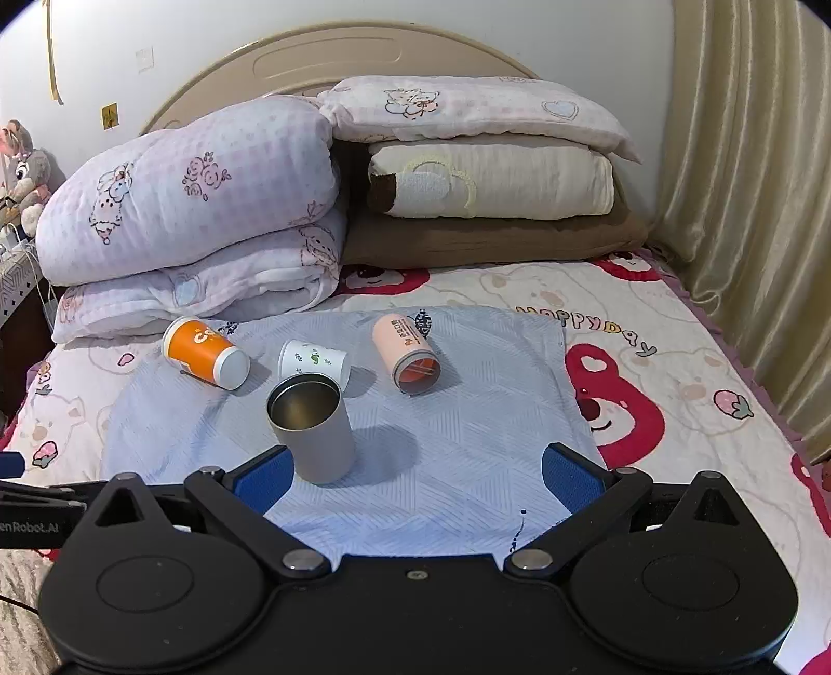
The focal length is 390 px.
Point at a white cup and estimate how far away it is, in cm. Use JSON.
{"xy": [298, 357], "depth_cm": 45.8}
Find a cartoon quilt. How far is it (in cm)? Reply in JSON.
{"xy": [668, 406], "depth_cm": 47.4}
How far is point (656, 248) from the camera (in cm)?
108.4
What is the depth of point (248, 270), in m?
0.581
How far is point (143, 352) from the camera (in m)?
0.589
